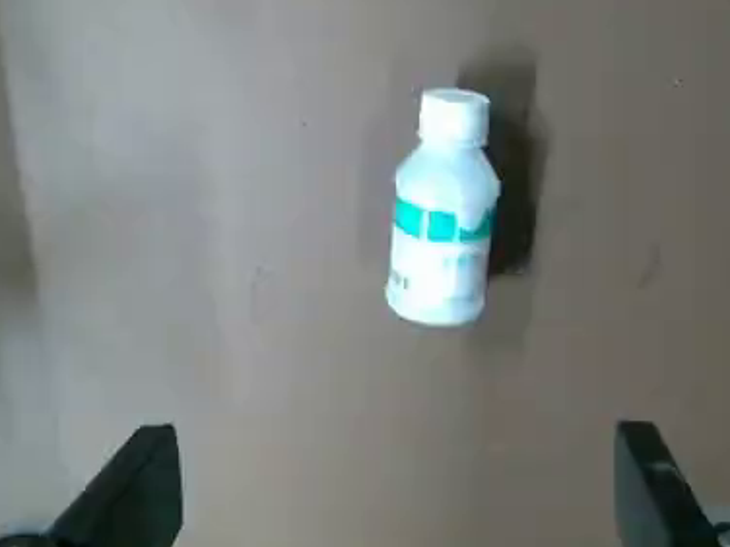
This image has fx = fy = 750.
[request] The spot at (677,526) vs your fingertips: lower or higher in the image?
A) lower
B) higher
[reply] A)
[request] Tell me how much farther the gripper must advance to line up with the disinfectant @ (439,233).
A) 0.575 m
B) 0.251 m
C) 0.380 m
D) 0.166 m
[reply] D)
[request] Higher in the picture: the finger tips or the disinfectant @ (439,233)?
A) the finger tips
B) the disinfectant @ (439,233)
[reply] B)
